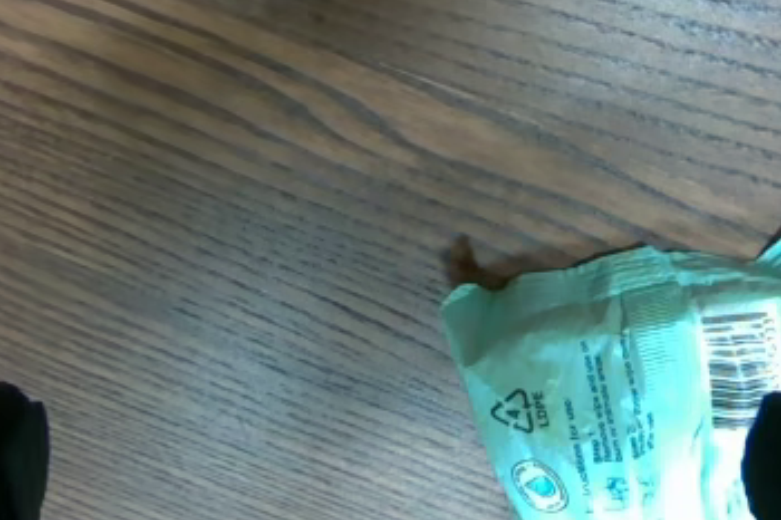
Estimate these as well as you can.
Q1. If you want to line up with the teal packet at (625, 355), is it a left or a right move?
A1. right

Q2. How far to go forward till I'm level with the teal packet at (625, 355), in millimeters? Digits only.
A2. 44

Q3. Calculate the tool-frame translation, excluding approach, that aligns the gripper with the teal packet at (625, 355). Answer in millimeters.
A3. right by 50 and down by 25

